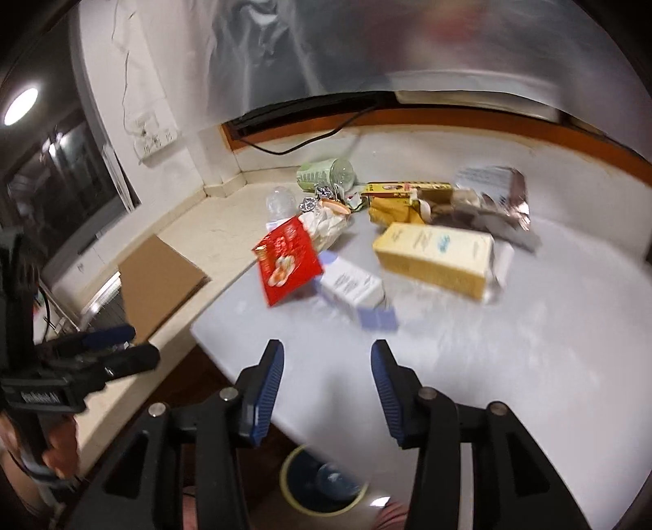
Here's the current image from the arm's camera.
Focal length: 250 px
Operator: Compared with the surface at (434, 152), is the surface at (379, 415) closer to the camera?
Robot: Yes
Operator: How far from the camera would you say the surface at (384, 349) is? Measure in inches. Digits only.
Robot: 4.2
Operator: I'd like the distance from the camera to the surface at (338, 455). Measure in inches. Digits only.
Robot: 5.8
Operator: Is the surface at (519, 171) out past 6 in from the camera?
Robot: Yes
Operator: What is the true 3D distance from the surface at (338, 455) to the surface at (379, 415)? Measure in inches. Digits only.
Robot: 1.7
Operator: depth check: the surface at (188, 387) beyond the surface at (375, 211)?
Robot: Yes
